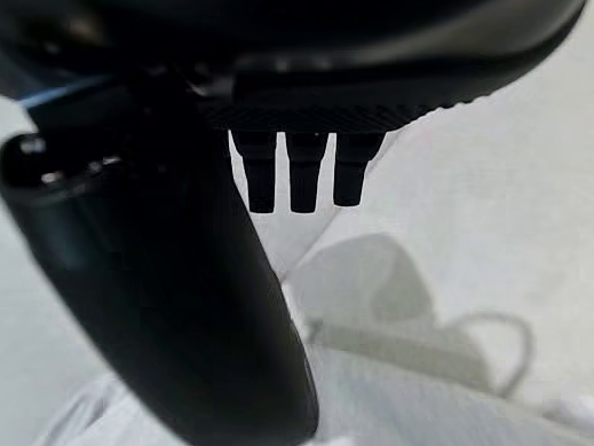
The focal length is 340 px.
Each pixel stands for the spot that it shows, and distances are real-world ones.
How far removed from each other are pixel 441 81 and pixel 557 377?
0.19 m

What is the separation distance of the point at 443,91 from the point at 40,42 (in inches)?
2.78

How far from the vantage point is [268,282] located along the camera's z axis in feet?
0.25

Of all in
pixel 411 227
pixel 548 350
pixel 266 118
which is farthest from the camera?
pixel 411 227

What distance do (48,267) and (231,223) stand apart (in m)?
0.03

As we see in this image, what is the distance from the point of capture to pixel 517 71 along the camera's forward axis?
0.08 meters

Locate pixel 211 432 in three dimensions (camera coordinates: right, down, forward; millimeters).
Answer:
(-20, 49, 79)

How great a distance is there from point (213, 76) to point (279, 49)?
0.01 m

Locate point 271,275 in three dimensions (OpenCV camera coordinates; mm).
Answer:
(-6, 12, 78)

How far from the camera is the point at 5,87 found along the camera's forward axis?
0.202 ft

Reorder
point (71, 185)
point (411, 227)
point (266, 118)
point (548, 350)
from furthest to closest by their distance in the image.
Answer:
point (411, 227) > point (548, 350) > point (266, 118) > point (71, 185)

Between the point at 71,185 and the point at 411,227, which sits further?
the point at 411,227

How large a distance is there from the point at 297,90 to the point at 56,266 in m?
0.05

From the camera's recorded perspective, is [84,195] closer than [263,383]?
Yes

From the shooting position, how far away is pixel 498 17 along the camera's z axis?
5.8 cm

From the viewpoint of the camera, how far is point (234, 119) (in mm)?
69

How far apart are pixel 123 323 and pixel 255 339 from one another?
26 millimetres

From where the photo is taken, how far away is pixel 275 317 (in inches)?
3.01

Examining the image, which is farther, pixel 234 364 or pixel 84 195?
pixel 234 364

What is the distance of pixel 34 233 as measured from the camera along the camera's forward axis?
0.171 feet

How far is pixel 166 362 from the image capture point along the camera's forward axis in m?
0.07

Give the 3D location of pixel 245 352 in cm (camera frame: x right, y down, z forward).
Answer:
(-1.1, 2.7, 7.1)

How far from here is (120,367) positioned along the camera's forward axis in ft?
0.22
